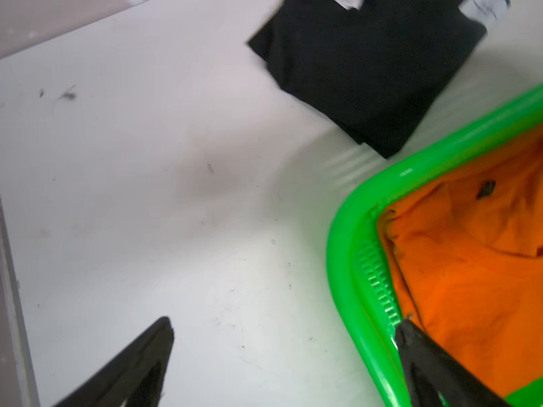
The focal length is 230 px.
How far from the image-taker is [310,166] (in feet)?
0.875

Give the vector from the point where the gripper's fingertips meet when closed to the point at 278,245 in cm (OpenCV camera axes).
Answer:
(0.1, -0.6, 15.9)

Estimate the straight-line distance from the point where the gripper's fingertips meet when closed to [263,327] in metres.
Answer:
0.164

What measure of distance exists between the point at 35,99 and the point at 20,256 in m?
0.187

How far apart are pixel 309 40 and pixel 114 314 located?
0.379 meters

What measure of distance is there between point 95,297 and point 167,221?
0.347ft

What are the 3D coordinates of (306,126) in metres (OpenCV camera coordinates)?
(0.044, -0.089, 0.276)

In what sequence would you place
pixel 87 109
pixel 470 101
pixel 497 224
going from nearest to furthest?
pixel 497 224
pixel 470 101
pixel 87 109

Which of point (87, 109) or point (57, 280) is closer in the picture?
point (57, 280)

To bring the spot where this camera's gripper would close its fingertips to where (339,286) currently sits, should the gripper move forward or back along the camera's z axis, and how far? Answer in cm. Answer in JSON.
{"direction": "forward", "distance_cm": 6.8}

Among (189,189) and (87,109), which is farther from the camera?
(87,109)

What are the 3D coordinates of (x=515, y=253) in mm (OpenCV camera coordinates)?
(240, 46, 207)

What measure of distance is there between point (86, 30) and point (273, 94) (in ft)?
0.906

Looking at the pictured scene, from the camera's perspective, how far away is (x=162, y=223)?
0.271 meters

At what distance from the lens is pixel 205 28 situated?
1.033 ft

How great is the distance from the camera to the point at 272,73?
288 mm

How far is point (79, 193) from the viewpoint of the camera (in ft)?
0.942

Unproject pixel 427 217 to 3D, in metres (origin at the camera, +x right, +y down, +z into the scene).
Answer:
(0.154, 0.013, 0.214)

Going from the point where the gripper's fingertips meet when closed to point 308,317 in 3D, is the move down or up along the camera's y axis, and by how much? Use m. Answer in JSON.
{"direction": "down", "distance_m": 0.063}

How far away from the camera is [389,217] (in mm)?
214

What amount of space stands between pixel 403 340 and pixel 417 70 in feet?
1.001

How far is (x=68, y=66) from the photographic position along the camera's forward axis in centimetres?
32.1

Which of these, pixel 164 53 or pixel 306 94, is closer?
pixel 306 94

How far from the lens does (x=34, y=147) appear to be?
0.304 meters

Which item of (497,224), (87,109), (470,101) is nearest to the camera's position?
(497,224)

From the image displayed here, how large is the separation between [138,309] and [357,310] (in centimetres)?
22.7

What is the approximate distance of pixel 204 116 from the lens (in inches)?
11.44
